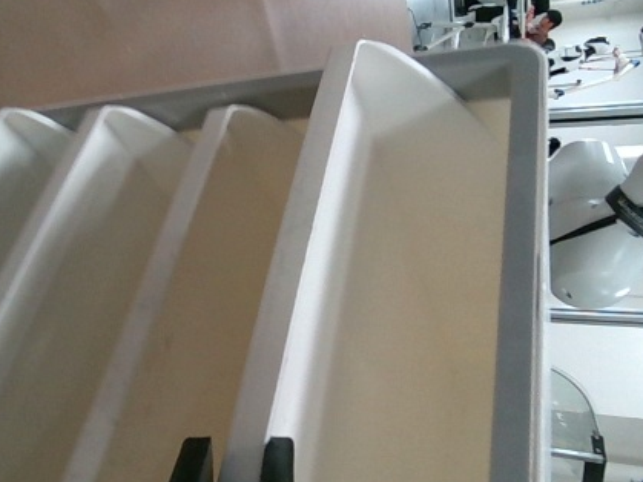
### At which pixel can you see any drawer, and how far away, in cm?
(x=393, y=335), 21.9cm

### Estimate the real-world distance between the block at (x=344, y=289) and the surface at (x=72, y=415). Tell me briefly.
I'd need a view that shows the block, and this one doesn't.

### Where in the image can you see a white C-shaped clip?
This photo doesn't show any white C-shaped clip.

